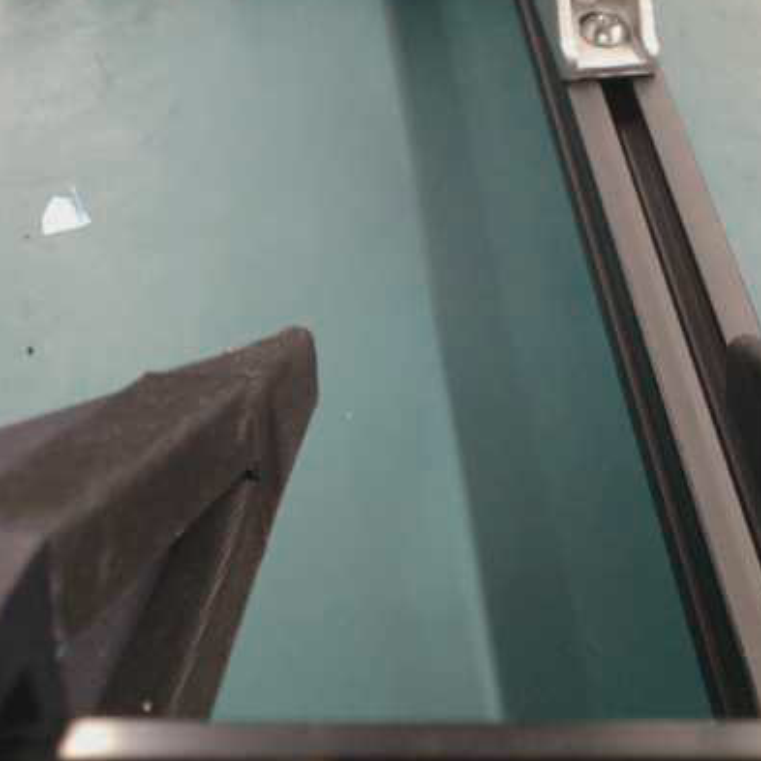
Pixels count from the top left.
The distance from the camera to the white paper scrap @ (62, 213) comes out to 25cm.
